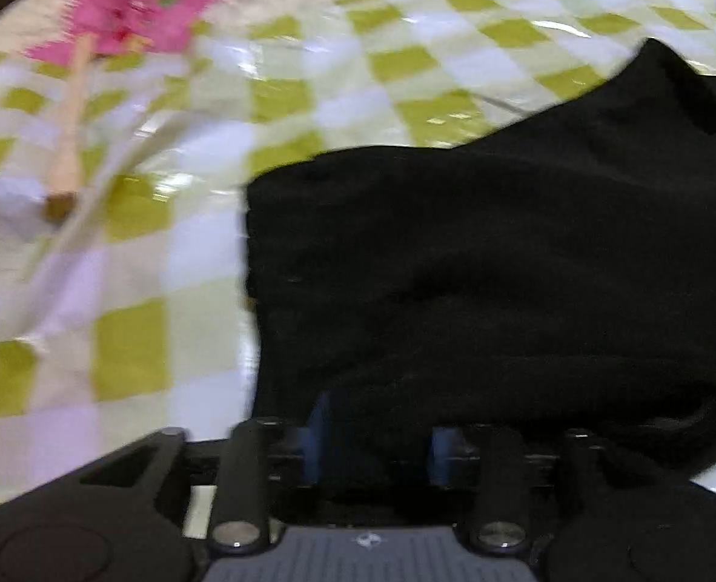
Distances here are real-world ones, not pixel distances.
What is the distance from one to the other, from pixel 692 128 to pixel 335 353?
9.58 inches

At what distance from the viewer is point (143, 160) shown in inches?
11.64

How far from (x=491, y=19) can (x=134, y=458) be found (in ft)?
1.48

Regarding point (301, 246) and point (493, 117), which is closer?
point (301, 246)

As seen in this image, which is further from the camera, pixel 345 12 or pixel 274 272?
pixel 345 12

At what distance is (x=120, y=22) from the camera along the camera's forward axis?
576mm

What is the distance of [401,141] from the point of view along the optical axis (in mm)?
272

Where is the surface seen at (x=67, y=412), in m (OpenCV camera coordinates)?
(-0.169, 0.070, 0.214)

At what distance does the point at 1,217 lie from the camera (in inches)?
11.43

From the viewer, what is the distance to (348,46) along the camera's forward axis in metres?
0.38

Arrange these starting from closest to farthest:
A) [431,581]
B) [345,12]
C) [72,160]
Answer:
[431,581] < [72,160] < [345,12]

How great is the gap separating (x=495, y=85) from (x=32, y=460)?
1.296ft

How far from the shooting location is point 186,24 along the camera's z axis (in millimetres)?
515

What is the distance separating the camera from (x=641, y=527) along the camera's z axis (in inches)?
2.06

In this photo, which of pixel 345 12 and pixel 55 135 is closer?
pixel 55 135

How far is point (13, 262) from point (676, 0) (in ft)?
2.40

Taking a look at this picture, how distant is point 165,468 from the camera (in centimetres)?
7.6

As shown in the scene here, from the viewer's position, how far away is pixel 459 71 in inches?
12.38

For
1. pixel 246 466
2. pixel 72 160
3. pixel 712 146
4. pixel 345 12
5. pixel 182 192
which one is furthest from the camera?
pixel 345 12

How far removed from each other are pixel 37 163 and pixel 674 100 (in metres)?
0.50

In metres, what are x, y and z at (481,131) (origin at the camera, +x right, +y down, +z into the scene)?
(0.078, -0.101, 0.263)

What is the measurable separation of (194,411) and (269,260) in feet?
0.28

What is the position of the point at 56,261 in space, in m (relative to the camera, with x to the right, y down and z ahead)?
(-0.208, -0.021, 0.259)
